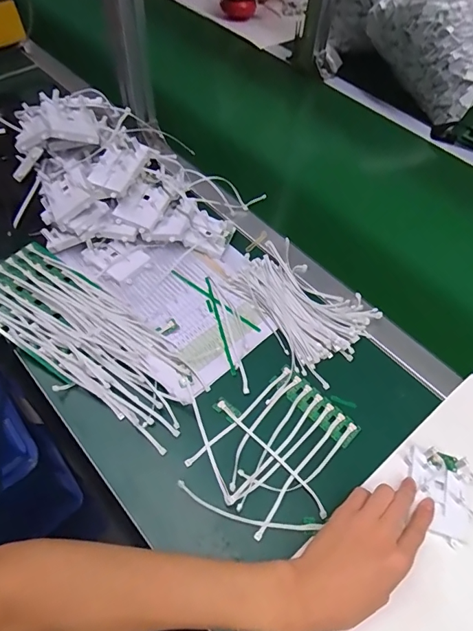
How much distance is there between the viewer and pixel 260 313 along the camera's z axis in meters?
0.554

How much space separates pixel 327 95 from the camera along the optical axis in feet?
3.110

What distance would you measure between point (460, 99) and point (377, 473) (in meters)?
0.695

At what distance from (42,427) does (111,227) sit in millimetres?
488

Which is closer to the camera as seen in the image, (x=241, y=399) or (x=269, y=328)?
(x=241, y=399)

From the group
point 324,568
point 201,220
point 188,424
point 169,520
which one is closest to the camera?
point 324,568

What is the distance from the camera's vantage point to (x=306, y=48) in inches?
34.12

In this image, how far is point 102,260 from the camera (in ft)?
1.880

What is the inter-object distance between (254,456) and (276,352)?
0.423 feet

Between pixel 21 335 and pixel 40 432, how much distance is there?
1.366 feet

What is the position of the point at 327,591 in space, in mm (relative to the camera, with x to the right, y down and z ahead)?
(74, 225, 346)

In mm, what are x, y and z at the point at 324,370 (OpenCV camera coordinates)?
(107, 67, 512)

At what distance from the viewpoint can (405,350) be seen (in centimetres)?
57.4

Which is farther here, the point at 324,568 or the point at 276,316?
the point at 276,316

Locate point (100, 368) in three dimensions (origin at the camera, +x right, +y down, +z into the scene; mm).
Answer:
(-156, 61, 486)

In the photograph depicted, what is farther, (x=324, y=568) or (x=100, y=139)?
(x=100, y=139)

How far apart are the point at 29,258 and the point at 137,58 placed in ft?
1.015

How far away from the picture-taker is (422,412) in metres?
0.493

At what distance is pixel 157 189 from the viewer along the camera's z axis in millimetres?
588

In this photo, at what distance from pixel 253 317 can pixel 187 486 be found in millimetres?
220

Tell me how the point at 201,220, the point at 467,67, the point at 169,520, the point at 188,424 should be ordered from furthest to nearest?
the point at 467,67
the point at 201,220
the point at 188,424
the point at 169,520

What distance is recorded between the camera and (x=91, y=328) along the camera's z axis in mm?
508

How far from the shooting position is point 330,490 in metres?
0.439
